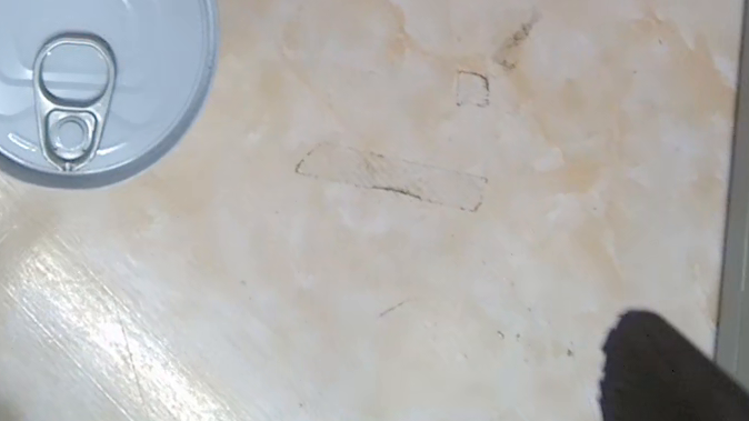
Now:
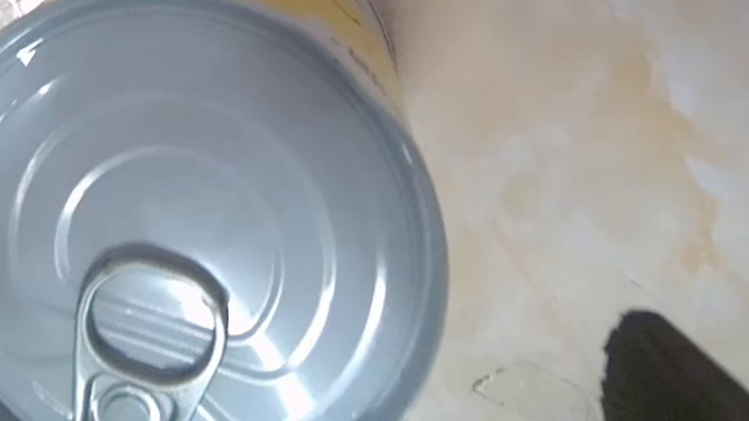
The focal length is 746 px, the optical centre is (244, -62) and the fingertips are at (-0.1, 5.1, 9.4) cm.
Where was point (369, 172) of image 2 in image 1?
out of view
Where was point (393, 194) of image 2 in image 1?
out of view
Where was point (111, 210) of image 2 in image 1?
[44, 15]
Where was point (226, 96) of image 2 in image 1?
out of view
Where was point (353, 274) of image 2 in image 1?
[173, 24]
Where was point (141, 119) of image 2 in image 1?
out of view
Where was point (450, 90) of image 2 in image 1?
out of view
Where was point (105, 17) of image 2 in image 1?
out of view
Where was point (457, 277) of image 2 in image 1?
[268, 92]
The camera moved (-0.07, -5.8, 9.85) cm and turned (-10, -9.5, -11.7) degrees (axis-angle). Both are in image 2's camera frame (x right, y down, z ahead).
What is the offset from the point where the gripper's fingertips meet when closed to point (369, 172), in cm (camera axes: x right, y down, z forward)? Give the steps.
In image 1: out of view, so can't triangulate
Depth by eye ≈ 9.6 cm
Right of the camera ≈ 1.6 cm
Down from the camera ≈ 2.8 cm
Offset = (right, down, depth) - fingertips = (1.6, 2.8, 9.6) - (-0.1, 5.1, 9.4) = (1.7, -2.3, 0.2) cm
Between the fingers? no
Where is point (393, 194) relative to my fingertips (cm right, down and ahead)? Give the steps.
In image 1: out of view, so can't triangulate
Depth by eye ≈ 9.6 cm
Right of the camera ≈ 1.9 cm
Down from the camera ≈ 3.1 cm
Offset = (right, down, depth) - fingertips = (1.9, 3.1, 9.6) - (-0.1, 5.1, 9.4) = (2.0, -2.0, 0.2) cm
Between the fingers? maybe
